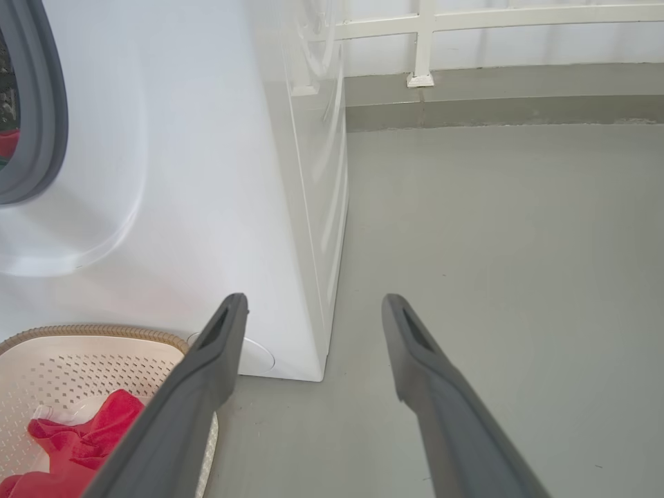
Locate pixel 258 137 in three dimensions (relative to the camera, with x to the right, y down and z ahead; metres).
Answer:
(-0.041, -0.061, 0.185)

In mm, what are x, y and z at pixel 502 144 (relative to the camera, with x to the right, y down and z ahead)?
(379, -235, 788)

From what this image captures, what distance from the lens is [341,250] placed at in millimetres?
567

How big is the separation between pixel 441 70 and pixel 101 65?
1022 mm

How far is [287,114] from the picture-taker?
0.692 feet

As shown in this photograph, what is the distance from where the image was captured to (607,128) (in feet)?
2.644

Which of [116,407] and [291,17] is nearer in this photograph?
[291,17]

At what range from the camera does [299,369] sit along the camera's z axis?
0.375 m

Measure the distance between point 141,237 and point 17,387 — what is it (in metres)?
0.306

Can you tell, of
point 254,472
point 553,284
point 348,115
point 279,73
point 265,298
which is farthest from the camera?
point 348,115

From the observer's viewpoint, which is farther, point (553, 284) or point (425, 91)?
point (425, 91)

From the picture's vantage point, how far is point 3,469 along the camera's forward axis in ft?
1.124

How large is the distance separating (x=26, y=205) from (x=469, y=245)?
581 millimetres

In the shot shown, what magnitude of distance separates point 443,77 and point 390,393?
2.818 feet

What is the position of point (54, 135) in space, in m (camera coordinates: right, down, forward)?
(-0.193, -0.080, 0.216)

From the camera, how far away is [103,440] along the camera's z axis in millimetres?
345

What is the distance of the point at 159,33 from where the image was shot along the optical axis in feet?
0.497

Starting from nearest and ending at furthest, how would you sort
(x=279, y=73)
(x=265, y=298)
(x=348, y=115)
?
(x=279, y=73) → (x=265, y=298) → (x=348, y=115)

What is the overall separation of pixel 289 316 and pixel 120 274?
158 mm

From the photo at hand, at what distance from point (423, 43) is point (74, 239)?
2.811 ft

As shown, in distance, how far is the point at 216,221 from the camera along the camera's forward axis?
0.232m

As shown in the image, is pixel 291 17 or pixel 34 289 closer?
pixel 291 17

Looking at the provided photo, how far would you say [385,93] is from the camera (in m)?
0.900
